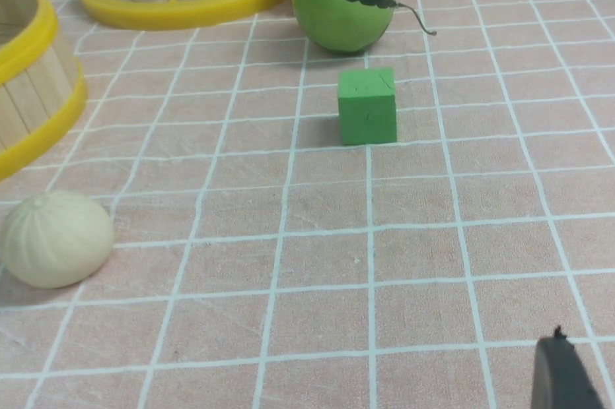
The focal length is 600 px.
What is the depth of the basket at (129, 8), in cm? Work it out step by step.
Actual span ≈ 15.8 cm
Edge pixels: (86, 9), (265, 9)
Span in pixels = 265 - 86 = 179 px
Depth = focal length · actual span / span in pixels = 600 · 15.8 / 179 = 53.0 cm
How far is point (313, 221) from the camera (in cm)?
33.0
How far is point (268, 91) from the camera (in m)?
0.433
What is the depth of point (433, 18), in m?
0.502
